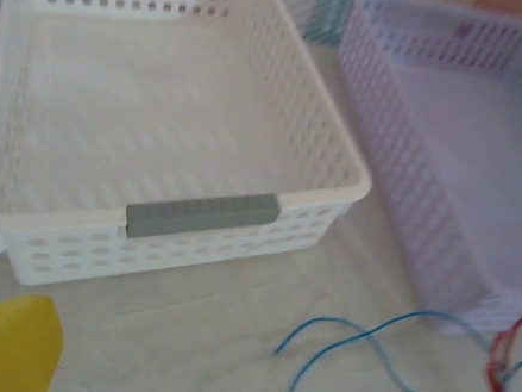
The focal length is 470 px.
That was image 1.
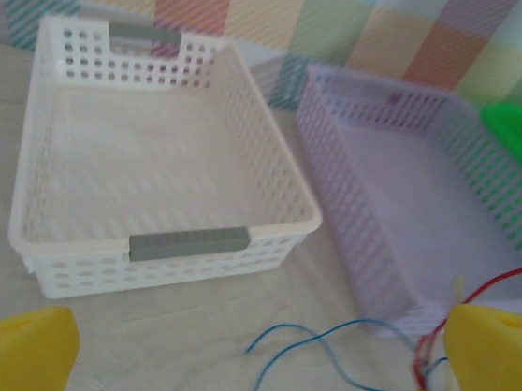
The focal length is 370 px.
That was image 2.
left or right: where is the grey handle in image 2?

Left.

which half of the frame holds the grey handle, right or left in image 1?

Left.

